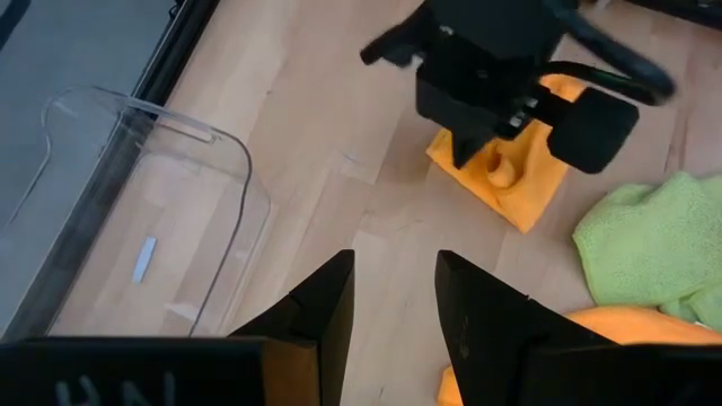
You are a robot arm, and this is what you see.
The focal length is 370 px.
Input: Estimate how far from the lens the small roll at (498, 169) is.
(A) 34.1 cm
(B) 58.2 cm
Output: (A) 34.1 cm
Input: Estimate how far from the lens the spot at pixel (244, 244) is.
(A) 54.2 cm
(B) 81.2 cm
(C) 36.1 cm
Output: (C) 36.1 cm
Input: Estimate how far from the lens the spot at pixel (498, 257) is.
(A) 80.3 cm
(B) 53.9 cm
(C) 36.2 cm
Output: (C) 36.2 cm
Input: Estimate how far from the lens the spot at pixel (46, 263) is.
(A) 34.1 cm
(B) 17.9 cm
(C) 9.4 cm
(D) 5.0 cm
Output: (A) 34.1 cm
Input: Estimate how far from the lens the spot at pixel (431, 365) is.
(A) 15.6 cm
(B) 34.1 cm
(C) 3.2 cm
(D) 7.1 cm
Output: (B) 34.1 cm
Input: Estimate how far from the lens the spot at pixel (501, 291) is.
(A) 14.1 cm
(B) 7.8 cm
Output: (B) 7.8 cm
